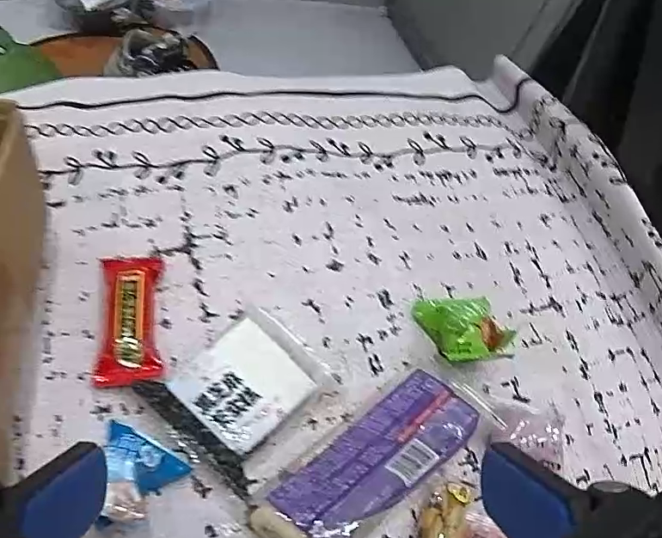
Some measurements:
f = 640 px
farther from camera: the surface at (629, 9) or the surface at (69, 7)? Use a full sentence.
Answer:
Between the surface at (69, 7) and the surface at (629, 9), the one that lies farther from the camera is the surface at (69, 7).
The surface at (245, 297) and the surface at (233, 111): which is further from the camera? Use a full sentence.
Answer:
Of the surface at (245, 297) and the surface at (233, 111), the more remote from the camera is the surface at (233, 111).
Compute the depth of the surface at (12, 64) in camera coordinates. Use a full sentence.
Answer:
The z-distance from the camera to the surface at (12, 64) is 39.6 inches.
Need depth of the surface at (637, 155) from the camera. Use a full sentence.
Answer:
The range from the camera to the surface at (637, 155) is 15.8 inches.
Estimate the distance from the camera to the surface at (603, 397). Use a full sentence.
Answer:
The estimated depth of the surface at (603, 397) from the camera is 13.9 inches.
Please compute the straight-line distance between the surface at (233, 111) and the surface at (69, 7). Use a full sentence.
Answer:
distance from the surface at (233, 111) to the surface at (69, 7) is roughly 33.6 inches
